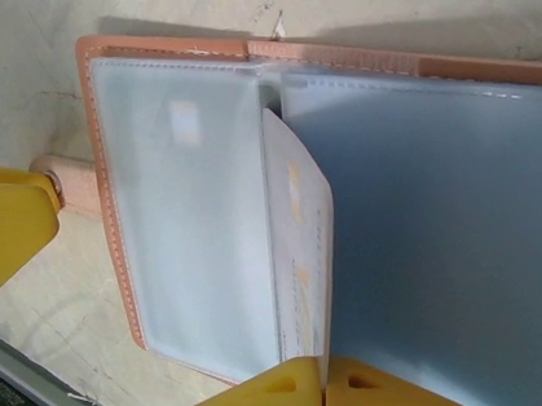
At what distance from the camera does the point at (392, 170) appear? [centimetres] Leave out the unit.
9.1
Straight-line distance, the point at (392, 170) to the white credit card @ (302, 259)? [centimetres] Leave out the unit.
2.8
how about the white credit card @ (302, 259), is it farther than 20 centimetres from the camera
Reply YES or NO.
NO
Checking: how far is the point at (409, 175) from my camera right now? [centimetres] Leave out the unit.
8.9
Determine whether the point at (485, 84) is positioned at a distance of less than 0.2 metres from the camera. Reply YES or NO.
YES
